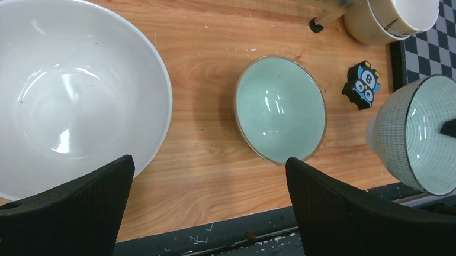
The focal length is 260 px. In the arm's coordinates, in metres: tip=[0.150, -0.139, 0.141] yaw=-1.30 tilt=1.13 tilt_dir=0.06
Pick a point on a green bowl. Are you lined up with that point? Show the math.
Green bowl: pixel (281, 115)
Spot straight below the gripper: (158, 171)
Offset right in the picture: about 0.126 m
Offset up in the picture: about 0.066 m
Picture right, in the arm's axes = (cos(yaw), sin(yaw)) = (cos(-1.30), sin(-1.30)) = (0.267, -0.964)
Picture up, in the arm's axes = (-sin(yaw), cos(yaw)) = (0.964, 0.267)
Move = offset right * picture right + offset up * picture up = 0.126 * (0.267, -0.964) + 0.066 * (0.964, 0.267) = (0.097, -0.104) m
New position = tip + move = (0.150, -0.139) + (0.097, -0.104) = (0.247, -0.243) m
Distance to move = sqrt(0.097^2 + (-0.104)^2) = 0.142 m
Lined up (within 0.02 m)? 0.142 >= 0.02, so no
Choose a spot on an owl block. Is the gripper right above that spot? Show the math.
Owl block: pixel (362, 86)
Spot straight below the gripper: (158, 171)
Offset right in the picture: about 0.303 m
Offset up in the picture: about 0.141 m
Picture right, in the arm's axes = (cos(yaw), sin(yaw)) = (cos(-1.30), sin(-1.30)) = (0.267, -0.964)
Picture up, in the arm's axes = (-sin(yaw), cos(yaw)) = (0.964, 0.267)
Move = offset right * picture right + offset up * picture up = 0.303 * (0.267, -0.964) + 0.141 * (0.964, 0.267) = (0.217, -0.254) m
New position = tip + move = (0.150, -0.139) + (0.217, -0.254) = (0.367, -0.393) m
Distance to move = sqrt(0.217^2 + (-0.254)^2) = 0.334 m
Lined up (within 0.02 m)? 0.334 >= 0.02, so no
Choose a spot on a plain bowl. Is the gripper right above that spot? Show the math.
Plain bowl: pixel (63, 92)
Spot straight below the gripper: (158, 171)
Offset right in the picture: about -0.097 m
Offset up in the picture: about 0.069 m
Picture right, in the arm's axes = (cos(yaw), sin(yaw)) = (cos(-1.30), sin(-1.30)) = (0.267, -0.964)
Picture up, in the arm's axes = (-sin(yaw), cos(yaw)) = (0.964, 0.267)
Move = offset right * picture right + offset up * picture up = -0.097 * (0.267, -0.964) + 0.069 * (0.964, 0.267) = (0.041, 0.112) m
New position = tip + move = (0.150, -0.139) + (0.041, 0.112) = (0.191, -0.027) m
Distance to move = sqrt(0.041^2 + 0.112^2) = 0.119 m
Lined up (within 0.02 m)? 0.119 >= 0.02, so no
